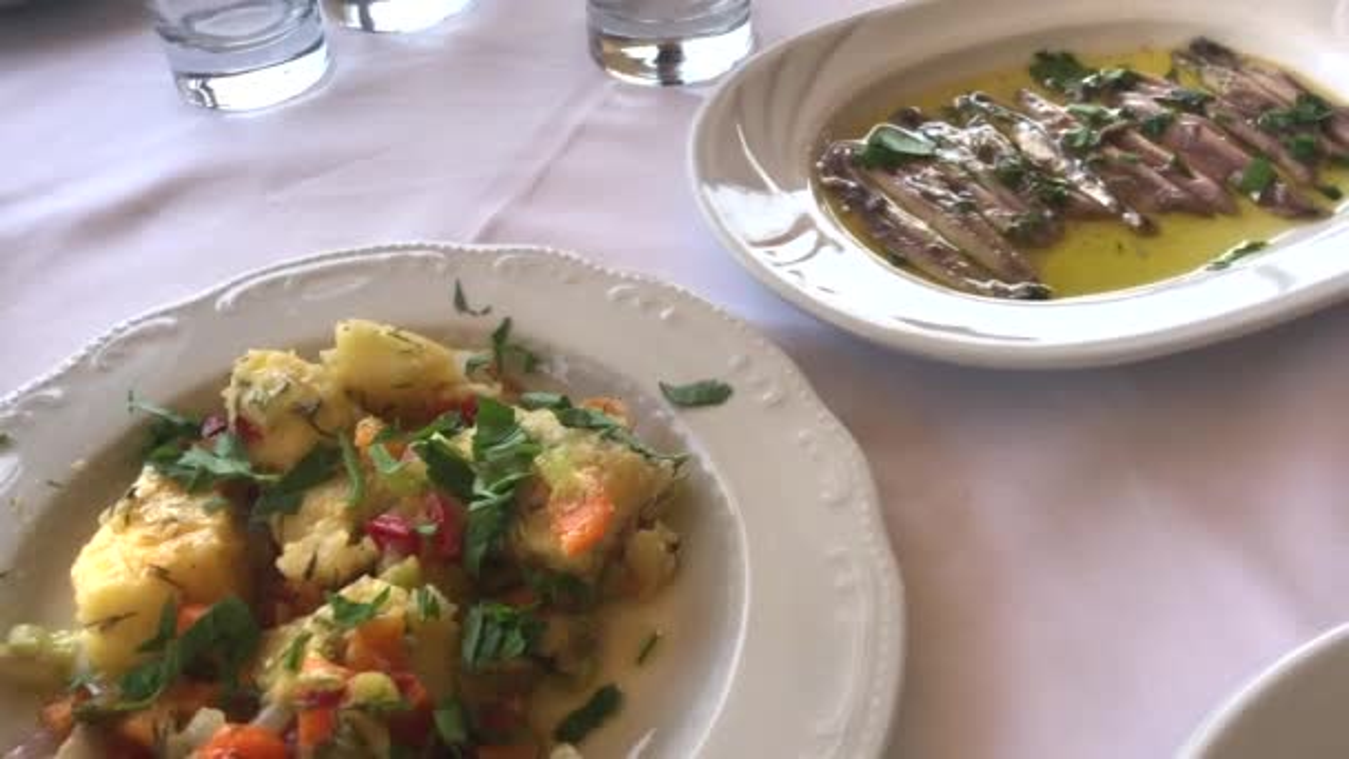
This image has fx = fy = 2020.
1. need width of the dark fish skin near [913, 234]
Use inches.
0.5 inches.
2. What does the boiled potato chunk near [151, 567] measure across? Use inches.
1.3 inches.
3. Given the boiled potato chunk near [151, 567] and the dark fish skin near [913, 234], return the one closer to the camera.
The boiled potato chunk.
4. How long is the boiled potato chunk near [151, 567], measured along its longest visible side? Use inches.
1.8 inches.
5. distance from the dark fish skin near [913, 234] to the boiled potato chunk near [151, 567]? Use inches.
9.6 inches.
